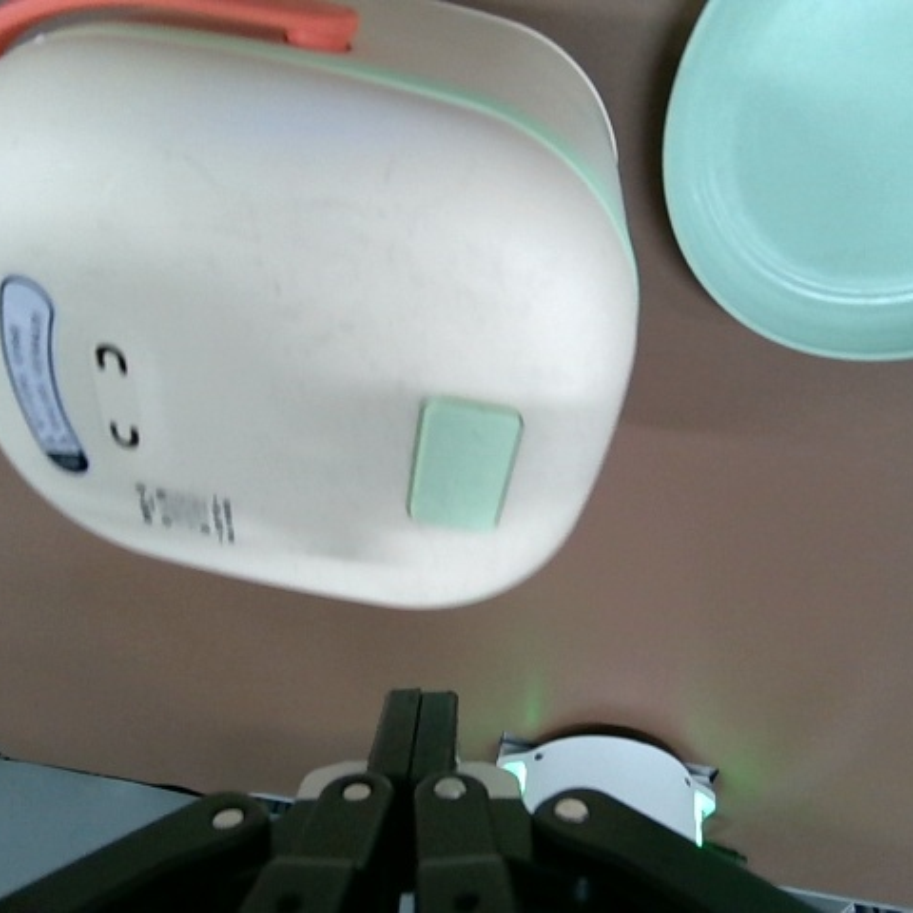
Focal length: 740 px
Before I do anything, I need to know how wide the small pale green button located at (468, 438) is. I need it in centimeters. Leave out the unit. 2.6
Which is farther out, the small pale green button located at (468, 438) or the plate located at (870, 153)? plate
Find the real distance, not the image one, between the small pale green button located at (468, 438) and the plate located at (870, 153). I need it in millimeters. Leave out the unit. 231
